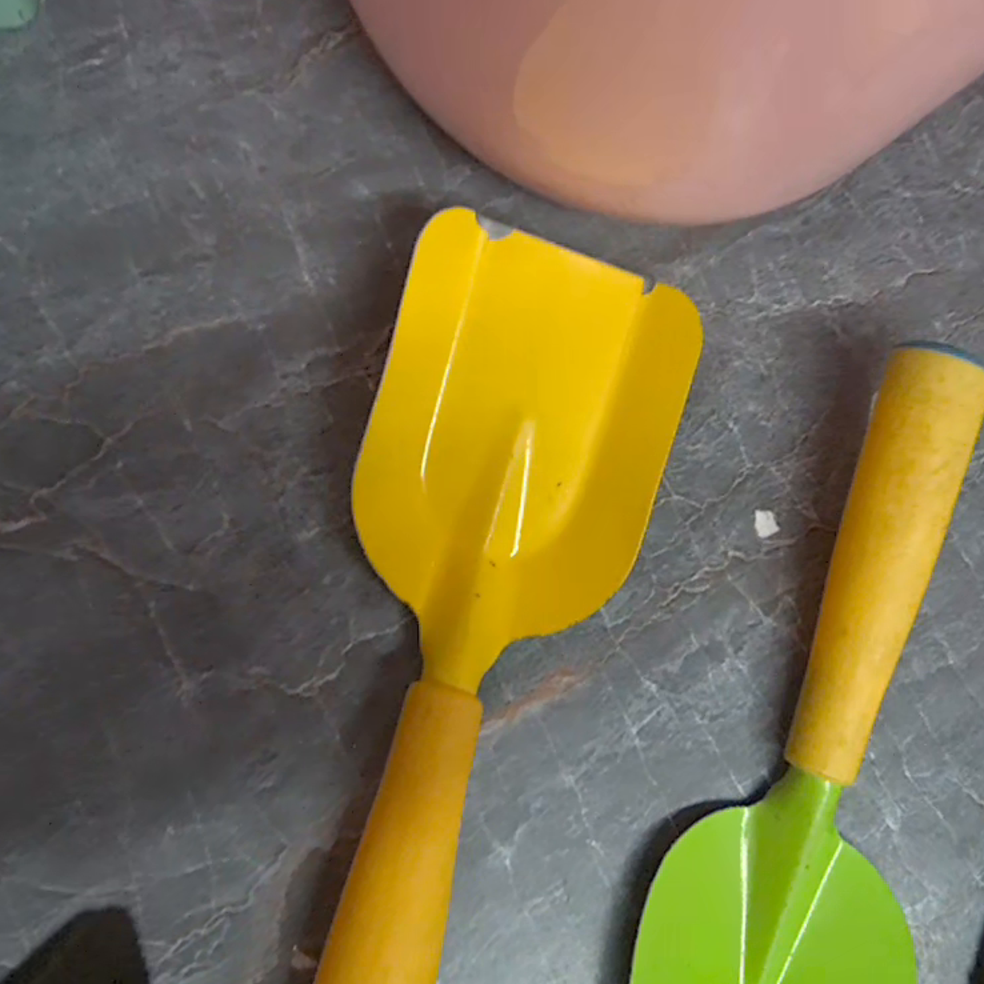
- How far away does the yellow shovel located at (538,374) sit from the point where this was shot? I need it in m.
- About 0.218 m.
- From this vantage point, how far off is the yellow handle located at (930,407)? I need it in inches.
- About 8.5 in.
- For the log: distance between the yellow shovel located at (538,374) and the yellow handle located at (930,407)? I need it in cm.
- About 9.4 cm.
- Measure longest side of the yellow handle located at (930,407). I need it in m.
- About 0.100 m.
